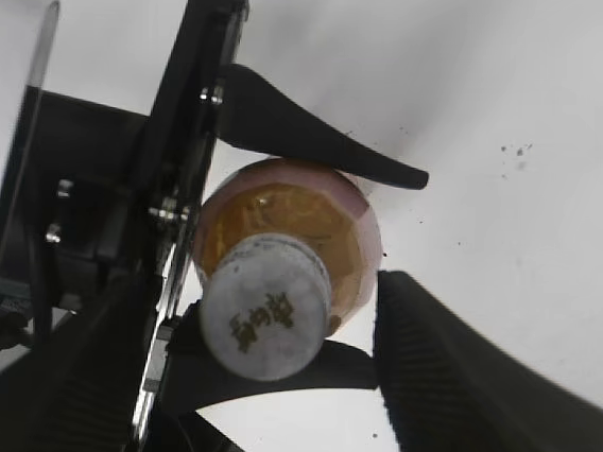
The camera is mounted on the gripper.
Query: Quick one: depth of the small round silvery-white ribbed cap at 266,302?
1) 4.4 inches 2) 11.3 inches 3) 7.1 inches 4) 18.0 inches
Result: 1
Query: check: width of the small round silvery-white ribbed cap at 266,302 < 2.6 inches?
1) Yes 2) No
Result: 1
